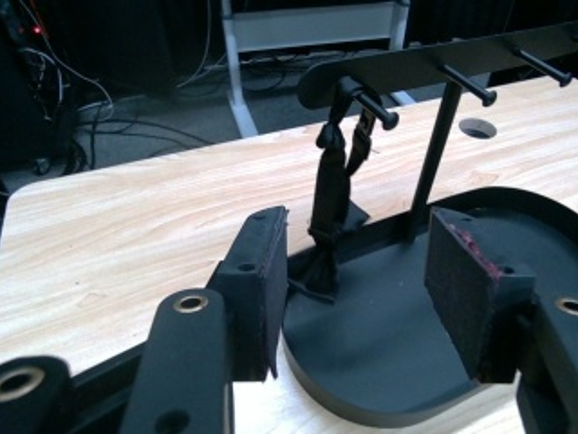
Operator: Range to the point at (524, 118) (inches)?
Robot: around 20 in
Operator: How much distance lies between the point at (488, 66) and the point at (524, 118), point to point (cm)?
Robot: around 34 cm
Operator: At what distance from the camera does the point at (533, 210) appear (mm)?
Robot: around 370 mm
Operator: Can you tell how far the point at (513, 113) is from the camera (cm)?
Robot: around 52 cm
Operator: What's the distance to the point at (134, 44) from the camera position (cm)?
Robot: around 143 cm
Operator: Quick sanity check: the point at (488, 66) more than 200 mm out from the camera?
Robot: yep
